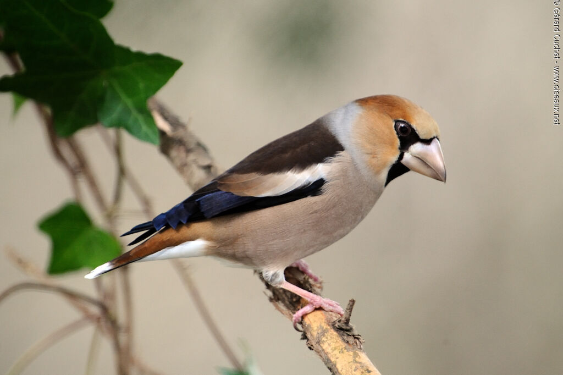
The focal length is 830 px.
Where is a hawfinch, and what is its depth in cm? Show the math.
Pixel: (297, 193)
Edges: (88, 278), (437, 126)
Apparent span = √((437 − 88)² + (278 − 126)²) = 381 px
True span ≈ 16.0 cm
Distance = focal length × true span ÷ apparent span = 830 × 16.0 ÷ 381 = 34.9 cm
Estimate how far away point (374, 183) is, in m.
0.35
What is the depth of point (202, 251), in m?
0.35
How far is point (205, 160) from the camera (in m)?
0.41
